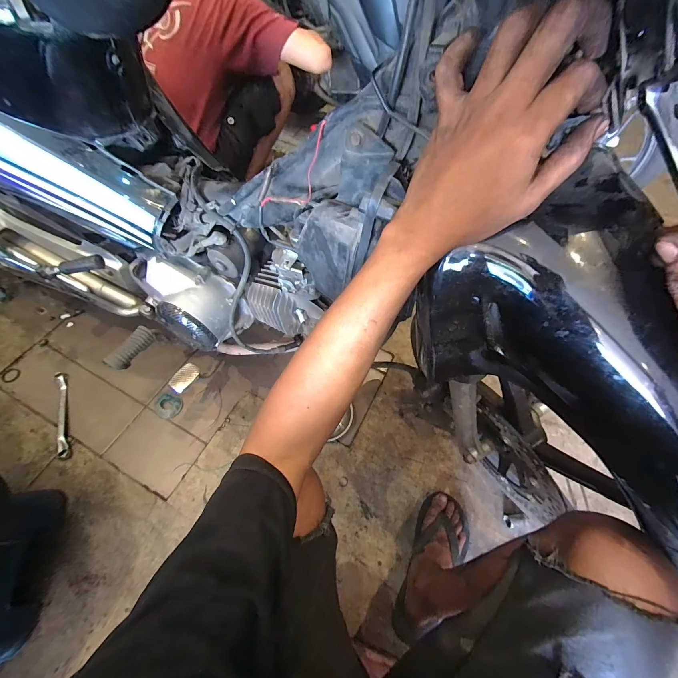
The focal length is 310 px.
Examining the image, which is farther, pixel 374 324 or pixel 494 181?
pixel 374 324

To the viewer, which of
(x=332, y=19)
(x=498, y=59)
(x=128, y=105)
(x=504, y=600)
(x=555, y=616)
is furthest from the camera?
(x=332, y=19)

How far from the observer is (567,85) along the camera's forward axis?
16.5cm

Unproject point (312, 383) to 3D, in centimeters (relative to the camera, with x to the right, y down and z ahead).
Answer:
(-2.2, 3.8, 26.1)

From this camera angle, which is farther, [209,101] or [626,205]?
[209,101]

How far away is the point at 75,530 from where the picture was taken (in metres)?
0.693

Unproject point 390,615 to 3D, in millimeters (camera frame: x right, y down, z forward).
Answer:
(107, 569, 628)

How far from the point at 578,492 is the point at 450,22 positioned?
95.3 cm

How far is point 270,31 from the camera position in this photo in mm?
829

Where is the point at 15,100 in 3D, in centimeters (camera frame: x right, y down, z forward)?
(-39.0, -28.8, 36.8)

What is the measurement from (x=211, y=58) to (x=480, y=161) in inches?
38.81

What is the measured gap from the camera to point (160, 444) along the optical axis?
0.786 metres

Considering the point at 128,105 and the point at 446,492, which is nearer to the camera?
the point at 128,105

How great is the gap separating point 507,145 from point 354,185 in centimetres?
15.0

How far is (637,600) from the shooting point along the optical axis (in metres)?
0.272

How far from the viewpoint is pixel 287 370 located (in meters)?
0.277

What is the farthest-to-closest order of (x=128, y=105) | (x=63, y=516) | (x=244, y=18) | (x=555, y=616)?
(x=244, y=18) > (x=63, y=516) > (x=128, y=105) > (x=555, y=616)

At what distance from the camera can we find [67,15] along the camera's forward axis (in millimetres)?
290

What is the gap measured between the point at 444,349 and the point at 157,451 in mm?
786

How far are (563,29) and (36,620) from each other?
1.128m

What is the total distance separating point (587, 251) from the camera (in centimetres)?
20.6

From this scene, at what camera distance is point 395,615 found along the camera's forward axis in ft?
2.058

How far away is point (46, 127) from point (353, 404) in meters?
0.759
